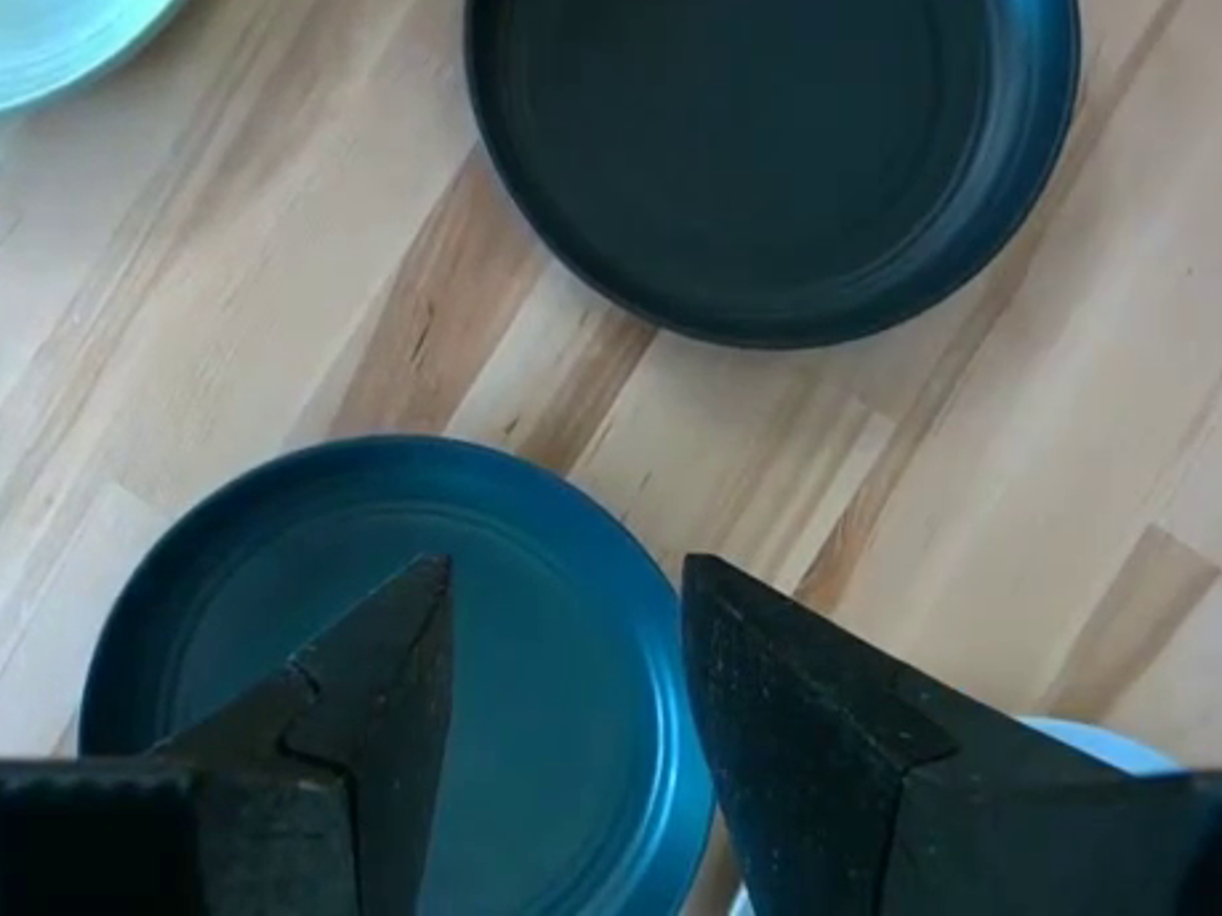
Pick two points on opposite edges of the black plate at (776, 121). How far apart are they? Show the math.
True size ≈ 18.3 cm
Edge pixels: (491, 151), (1058, 151)
Size in the image = 1058 − 491 = 567 px
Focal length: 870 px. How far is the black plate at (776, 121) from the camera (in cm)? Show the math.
Depth = focal length × true size ÷ size in the image = 870 × 18.3 ÷ 567 = 28.1 cm
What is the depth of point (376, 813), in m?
0.062
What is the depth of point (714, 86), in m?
0.294
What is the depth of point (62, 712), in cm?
29.4
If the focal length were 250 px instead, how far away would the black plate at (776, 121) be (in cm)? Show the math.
Depth = focal length × true size ÷ size in the image = 250 × 18.3 ÷ 567 = 8.1 cm
